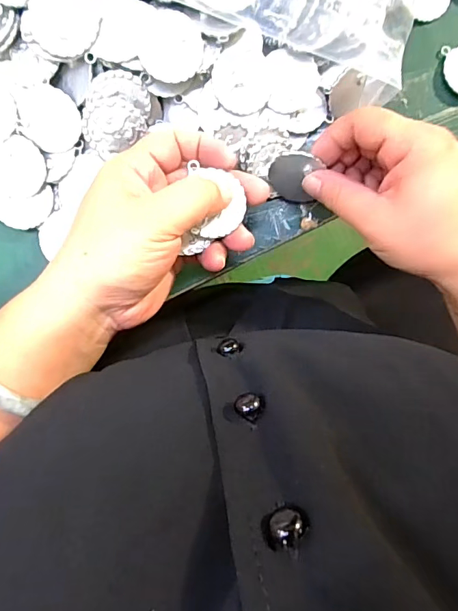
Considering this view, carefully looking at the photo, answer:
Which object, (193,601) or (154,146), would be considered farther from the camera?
(154,146)

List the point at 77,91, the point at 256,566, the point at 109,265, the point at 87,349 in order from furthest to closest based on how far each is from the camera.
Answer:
1. the point at 77,91
2. the point at 87,349
3. the point at 109,265
4. the point at 256,566

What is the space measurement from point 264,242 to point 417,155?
4.28 inches

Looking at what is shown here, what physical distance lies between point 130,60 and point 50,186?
0.093m

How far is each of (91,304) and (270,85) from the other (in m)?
0.174

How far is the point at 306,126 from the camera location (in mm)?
285

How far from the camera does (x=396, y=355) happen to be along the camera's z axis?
196 mm

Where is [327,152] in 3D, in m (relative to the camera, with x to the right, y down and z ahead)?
(0.057, -0.089, 0.252)

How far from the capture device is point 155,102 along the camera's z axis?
27.3 centimetres

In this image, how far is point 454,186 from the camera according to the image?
0.712ft

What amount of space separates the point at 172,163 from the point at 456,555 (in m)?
0.209

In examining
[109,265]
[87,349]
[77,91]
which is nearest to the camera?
[109,265]

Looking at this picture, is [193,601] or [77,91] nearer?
[193,601]

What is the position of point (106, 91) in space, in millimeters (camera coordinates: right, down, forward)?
(-72, -125, 252)

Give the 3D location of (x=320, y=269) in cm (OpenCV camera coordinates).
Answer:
(21.1, -8.6, 101.7)

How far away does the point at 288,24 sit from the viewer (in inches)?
9.82

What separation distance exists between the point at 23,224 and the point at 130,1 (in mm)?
147

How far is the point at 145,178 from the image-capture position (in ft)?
0.741

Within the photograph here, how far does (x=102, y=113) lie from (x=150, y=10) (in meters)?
0.063

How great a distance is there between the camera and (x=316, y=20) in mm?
255

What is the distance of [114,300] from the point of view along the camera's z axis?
214 mm

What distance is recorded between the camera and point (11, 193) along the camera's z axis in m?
0.278

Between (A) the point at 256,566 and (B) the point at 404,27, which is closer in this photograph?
(A) the point at 256,566
